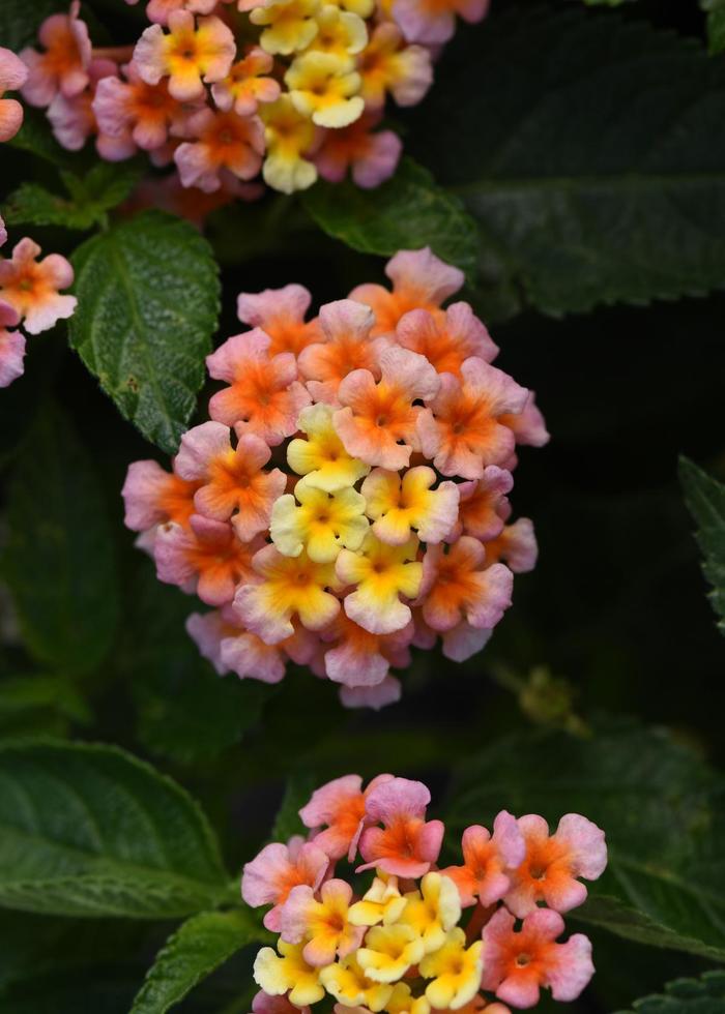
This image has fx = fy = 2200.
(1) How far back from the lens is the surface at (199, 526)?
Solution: The surface at (199, 526) sits about 0.190 meters away.
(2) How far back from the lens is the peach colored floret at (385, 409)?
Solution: The peach colored floret at (385, 409) sits about 0.188 meters away.
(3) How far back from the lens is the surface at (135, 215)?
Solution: The surface at (135, 215) sits about 0.213 meters away.
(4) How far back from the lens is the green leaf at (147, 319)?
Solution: The green leaf at (147, 319) sits about 0.202 meters away.
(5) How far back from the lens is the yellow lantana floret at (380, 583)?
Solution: The yellow lantana floret at (380, 583) sits about 0.186 meters away.
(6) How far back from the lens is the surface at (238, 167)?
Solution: The surface at (238, 167) sits about 0.201 meters away.
